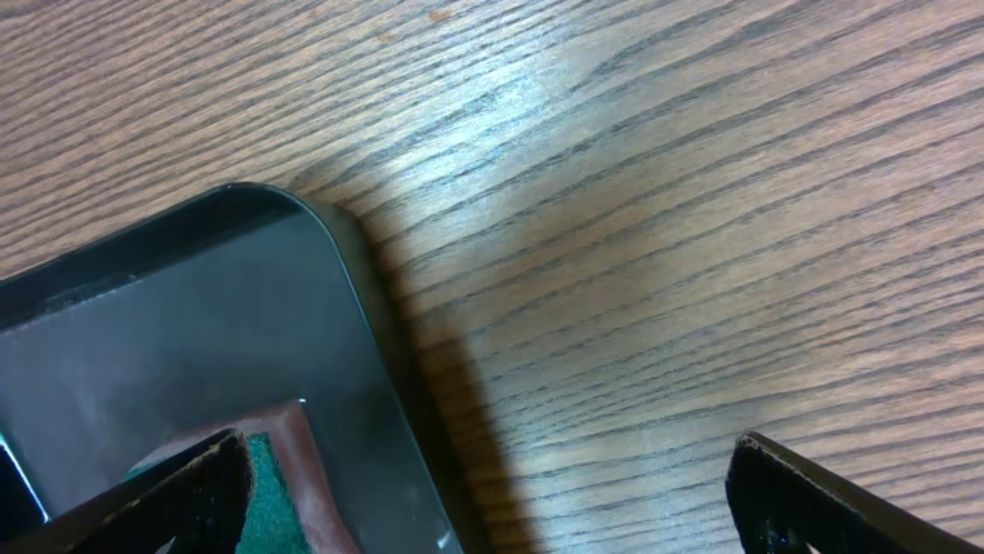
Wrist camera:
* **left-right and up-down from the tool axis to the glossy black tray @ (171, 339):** 5 inches left, 1 inch down
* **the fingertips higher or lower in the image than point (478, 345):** lower
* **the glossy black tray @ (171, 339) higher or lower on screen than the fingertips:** higher
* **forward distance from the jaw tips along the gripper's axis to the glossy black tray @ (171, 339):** 3 inches
